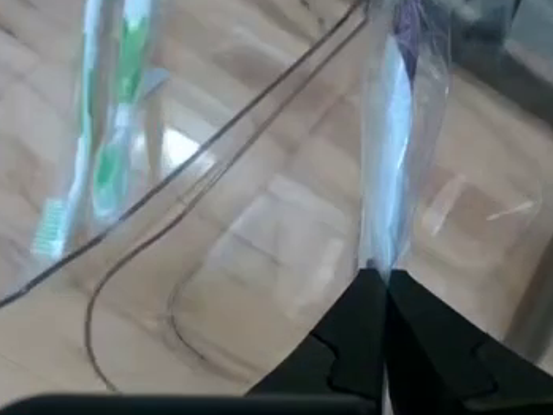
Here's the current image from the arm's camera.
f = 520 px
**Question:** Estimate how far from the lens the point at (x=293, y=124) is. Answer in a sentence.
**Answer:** From where the picture was taken, the point at (x=293, y=124) is about 31.8 cm away.

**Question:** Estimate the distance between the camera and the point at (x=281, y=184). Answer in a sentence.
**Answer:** The distance from the camera to the point at (x=281, y=184) is 31.2 cm.

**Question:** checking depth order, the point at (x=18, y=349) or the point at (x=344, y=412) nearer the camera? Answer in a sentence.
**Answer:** Of the point at (x=344, y=412) and the point at (x=18, y=349), the one nearer the lens is the point at (x=344, y=412).

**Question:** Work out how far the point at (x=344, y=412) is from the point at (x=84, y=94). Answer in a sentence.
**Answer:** Between the point at (x=344, y=412) and the point at (x=84, y=94), the distance is 30.9 cm.

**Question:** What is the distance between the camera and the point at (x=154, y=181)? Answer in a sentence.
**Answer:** The scene depth at the point at (x=154, y=181) is 30.7 cm.

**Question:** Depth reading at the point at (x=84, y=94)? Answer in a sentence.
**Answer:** Seen from the camera, the point at (x=84, y=94) lies at a depth of 31.1 cm.

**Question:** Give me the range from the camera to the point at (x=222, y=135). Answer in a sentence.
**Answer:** The point at (x=222, y=135) appears at a camera distance of 31.4 cm.

